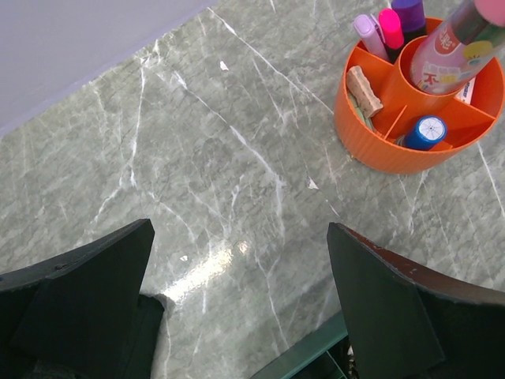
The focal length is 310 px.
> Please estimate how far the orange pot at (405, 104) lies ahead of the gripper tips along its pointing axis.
16.9 cm
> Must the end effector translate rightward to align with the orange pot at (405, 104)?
yes
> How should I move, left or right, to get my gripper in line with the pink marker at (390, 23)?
right
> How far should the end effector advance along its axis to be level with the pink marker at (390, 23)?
21.8 cm
